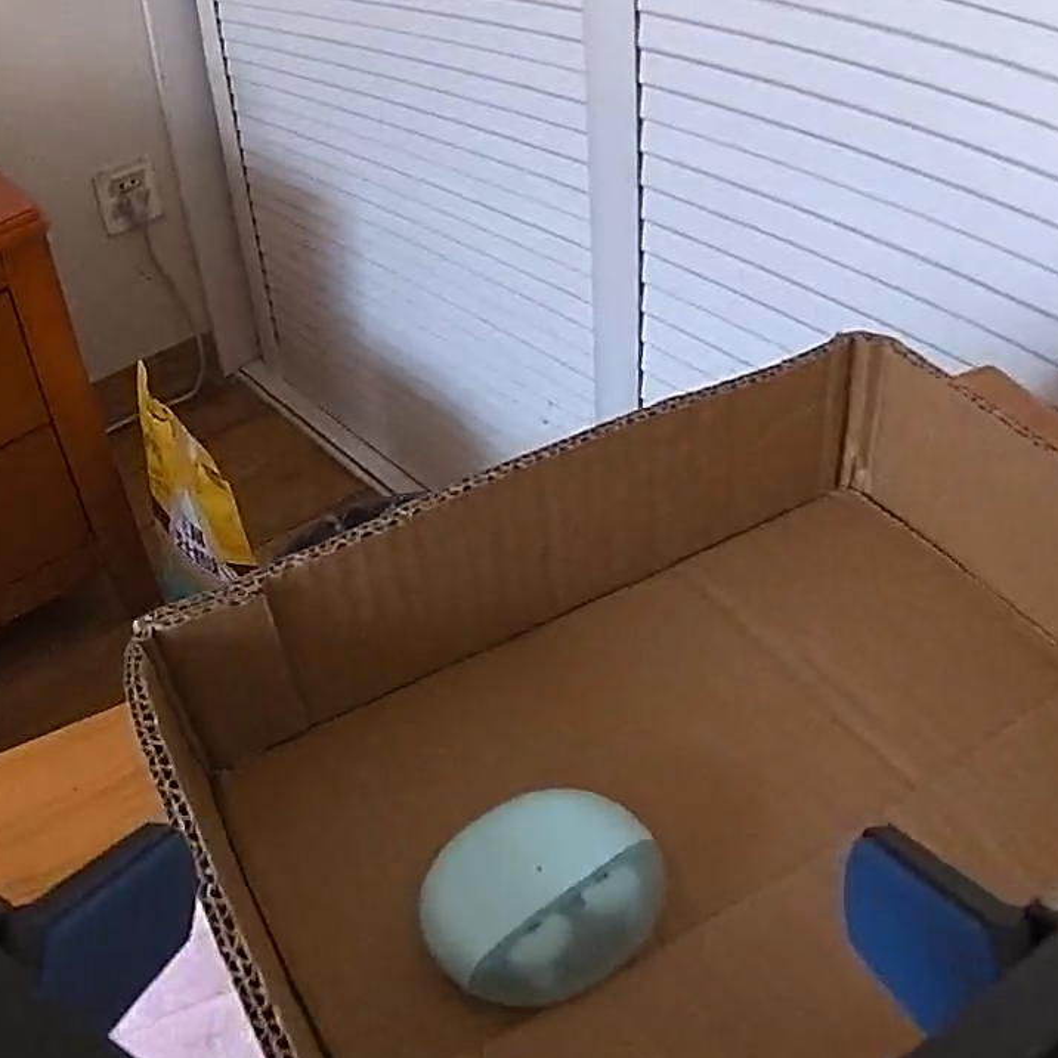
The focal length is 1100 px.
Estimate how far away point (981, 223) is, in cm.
52.1
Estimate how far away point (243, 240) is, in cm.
139.8
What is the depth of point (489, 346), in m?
1.035
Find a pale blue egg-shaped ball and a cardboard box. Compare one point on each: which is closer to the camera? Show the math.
Pale blue egg-shaped ball: pixel (545, 890), depth ≈ 24.4 cm
Cardboard box: pixel (783, 609), depth ≈ 34.1 cm
Comparison: 24.4 < 34.1
Closer to the camera: pale blue egg-shaped ball
